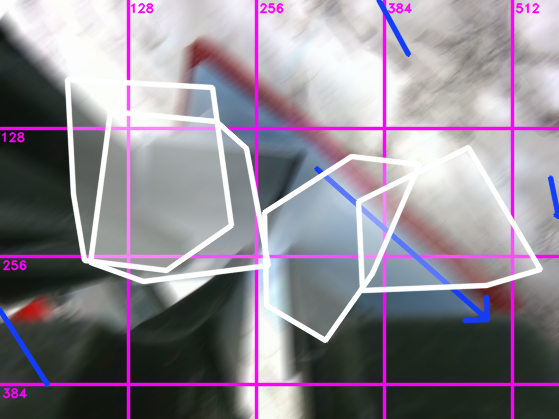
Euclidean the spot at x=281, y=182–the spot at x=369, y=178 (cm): 3.5
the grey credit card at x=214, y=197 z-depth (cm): 13.0
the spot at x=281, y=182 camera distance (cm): 13.7
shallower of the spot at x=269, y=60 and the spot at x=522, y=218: spot at x=522, y=218
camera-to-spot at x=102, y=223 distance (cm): 10.0
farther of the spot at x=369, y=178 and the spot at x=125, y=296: spot at x=125, y=296
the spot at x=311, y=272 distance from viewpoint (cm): 11.3
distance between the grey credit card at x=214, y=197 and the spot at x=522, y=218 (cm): 9.9
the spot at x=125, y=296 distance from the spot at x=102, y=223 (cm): 33.8
